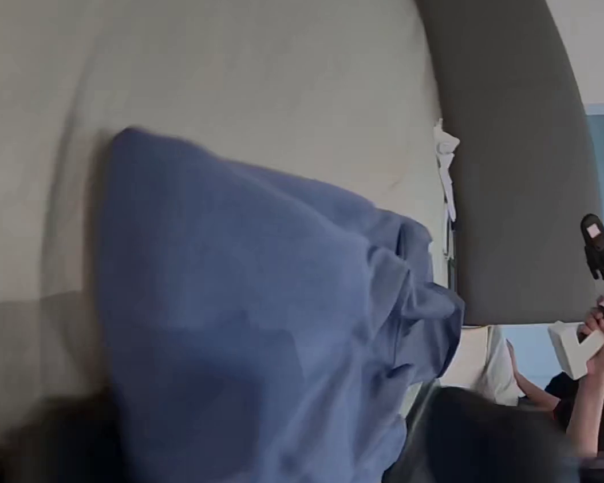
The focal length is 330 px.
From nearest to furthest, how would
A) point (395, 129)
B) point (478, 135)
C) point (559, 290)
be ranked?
1. point (395, 129)
2. point (559, 290)
3. point (478, 135)

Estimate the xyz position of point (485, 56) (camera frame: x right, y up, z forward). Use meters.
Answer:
(0.608, 0.608, 0.853)

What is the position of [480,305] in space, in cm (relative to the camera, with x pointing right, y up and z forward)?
(53.3, -19.1, 87.1)

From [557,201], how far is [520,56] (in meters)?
0.48

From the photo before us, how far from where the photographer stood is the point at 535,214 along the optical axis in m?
0.79

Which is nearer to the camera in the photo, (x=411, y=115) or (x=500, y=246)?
(x=411, y=115)

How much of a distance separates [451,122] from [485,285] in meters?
0.52

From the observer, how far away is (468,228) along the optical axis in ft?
2.95

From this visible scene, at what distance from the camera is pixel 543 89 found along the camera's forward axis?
758mm

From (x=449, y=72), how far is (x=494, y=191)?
0.43 meters

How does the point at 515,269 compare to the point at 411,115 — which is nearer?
the point at 411,115

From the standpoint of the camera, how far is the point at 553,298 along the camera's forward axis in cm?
75.2

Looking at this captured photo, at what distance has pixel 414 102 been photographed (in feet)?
1.99

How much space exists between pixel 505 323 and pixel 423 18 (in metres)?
1.08

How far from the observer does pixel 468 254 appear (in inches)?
35.35

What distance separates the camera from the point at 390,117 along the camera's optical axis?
0.44m

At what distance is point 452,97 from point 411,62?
38.0cm

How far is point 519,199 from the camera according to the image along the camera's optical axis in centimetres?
81.6

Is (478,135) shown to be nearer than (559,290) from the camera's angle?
No

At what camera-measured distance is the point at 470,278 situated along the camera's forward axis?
0.89 m

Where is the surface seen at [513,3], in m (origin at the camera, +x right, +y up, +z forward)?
(0.745, 0.829, 0.781)

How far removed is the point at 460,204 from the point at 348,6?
746mm

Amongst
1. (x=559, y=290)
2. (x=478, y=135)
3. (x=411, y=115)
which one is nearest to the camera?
(x=411, y=115)
